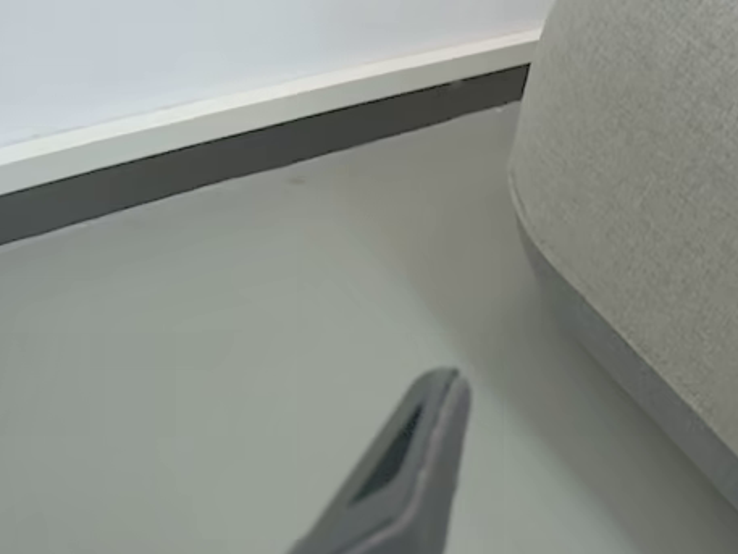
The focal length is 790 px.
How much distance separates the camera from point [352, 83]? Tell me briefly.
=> Depth: 65.9 cm.
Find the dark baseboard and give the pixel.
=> [57, 214]
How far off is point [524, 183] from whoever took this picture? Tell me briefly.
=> Around 48.5 cm.
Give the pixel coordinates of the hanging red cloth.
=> I don't see a hanging red cloth.
